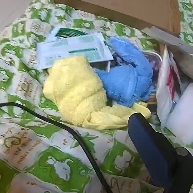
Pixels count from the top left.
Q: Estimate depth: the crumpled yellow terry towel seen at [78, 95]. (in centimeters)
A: Somewhere near 19.7 centimeters.
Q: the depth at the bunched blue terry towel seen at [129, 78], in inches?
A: Estimated at 9.1 inches.
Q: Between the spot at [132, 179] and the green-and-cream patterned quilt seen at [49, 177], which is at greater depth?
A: The spot at [132, 179] sits farther back.
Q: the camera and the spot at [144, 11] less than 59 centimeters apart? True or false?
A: True
